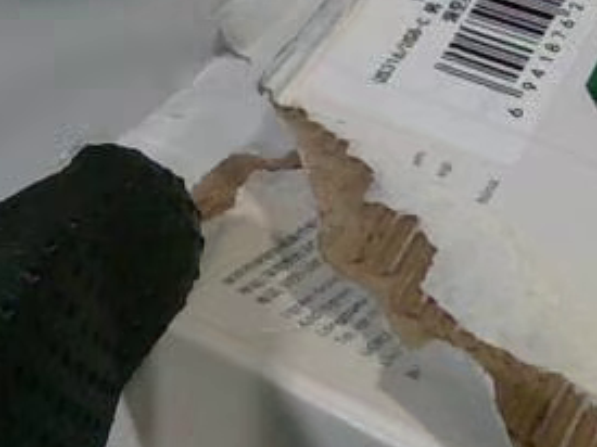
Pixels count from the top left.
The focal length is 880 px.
Input: What depth would a depth sensor at the camera report for the point at x=489, y=118? I need it in millimeters. Number only.
Output: 105
Input: Can you tell me which is farther away, the point at x=59, y=18 or the point at x=589, y=443?
Output: point at x=59, y=18
Input: Guess how far the point at x=196, y=285 is from the lens. I need it in millimeters. Number only.
Output: 106
Input: Quick one: depth of the point at x=580, y=103? I need it in millimeters. Number only.
Output: 104
Input: Estimate how far from the lens the point at x=569, y=150 is. I need it in millimeters. Number only.
Output: 101
Input: Can you tell how far the point at x=535, y=259 is from the camera? I need it in millimeters. Number only.
Output: 93
